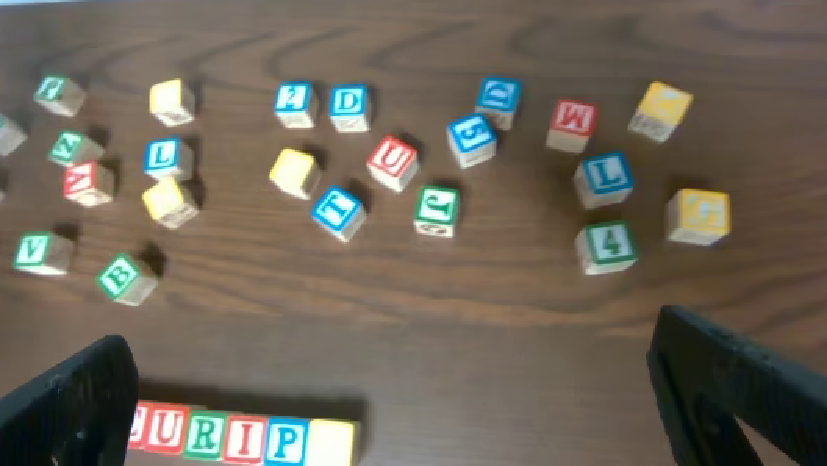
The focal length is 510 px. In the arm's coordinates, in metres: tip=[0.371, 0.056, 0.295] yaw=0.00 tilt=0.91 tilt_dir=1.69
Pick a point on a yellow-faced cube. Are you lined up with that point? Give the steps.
Yellow-faced cube: at (294, 175)
Going straight down, the gripper lands at: (444, 421)
Gap right in the picture ~ -0.113 m
Gap up in the picture ~ 0.185 m
Picture right, in the arm's axes = (cos(yaw), sin(yaw)) = (cos(0.00), sin(0.00)) = (1.000, 0.000)
Picture up, in the arm's axes = (-sin(yaw), cos(yaw)) = (0.000, 1.000)
Move = gap right * picture right + gap up * picture up = -0.113 * (1.000, 0.000) + 0.185 * (0.000, 1.000) = (-0.113, 0.185) m
Goal = tip + move = (0.371, 0.056) + (-0.113, 0.185) = (0.258, 0.241) m
Distance to move = sqrt((-0.113)**2 + 0.185**2) = 0.217 m
Lined up (within 0.02 m)? 0.217 >= 0.02, so no
